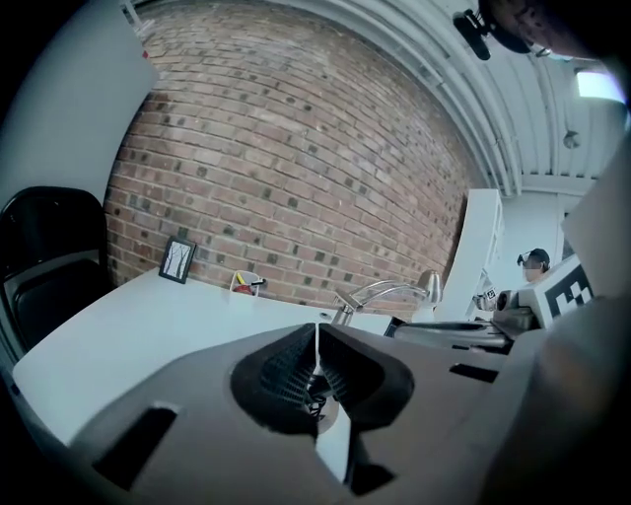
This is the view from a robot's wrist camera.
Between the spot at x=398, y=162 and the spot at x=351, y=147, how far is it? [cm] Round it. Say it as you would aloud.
Thirty centimetres
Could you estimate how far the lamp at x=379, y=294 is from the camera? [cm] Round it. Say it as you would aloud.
Nineteen centimetres
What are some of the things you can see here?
Chair, framed picture, faucet, table, brick wall
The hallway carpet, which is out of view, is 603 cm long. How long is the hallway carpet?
The hallway carpet is 603 cm long.
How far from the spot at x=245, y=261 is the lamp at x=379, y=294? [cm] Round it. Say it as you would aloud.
Fifty centimetres
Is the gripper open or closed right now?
Closed, or nearly so
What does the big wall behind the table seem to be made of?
Reddish-brown bricks
